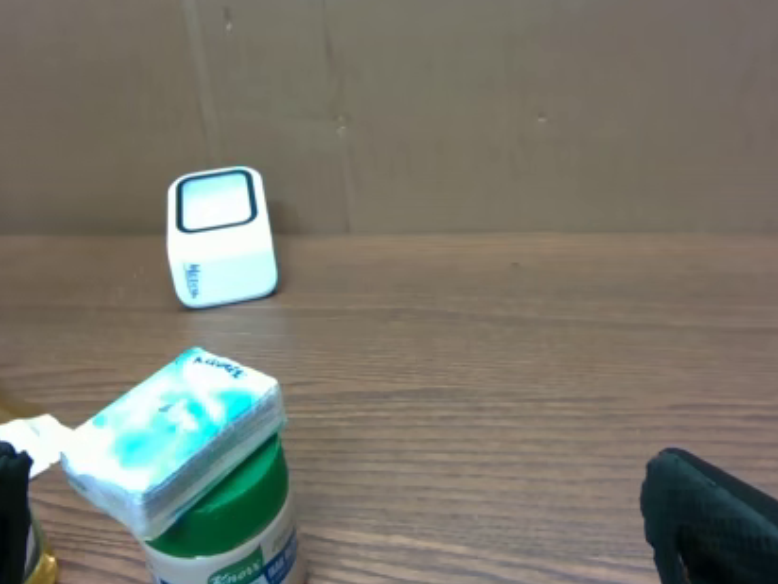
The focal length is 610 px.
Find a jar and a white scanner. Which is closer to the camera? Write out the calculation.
Jar: at (235, 520), depth ≈ 23.1 cm
White scanner: at (219, 237), depth ≈ 52.5 cm
Compare the depths: 23.1 < 52.5
Answer: jar
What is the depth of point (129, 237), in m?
0.714
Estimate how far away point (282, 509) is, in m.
0.252
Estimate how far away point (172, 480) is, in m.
0.213
